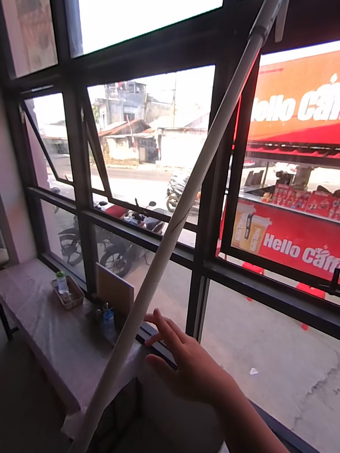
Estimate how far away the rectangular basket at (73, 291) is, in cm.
162.3
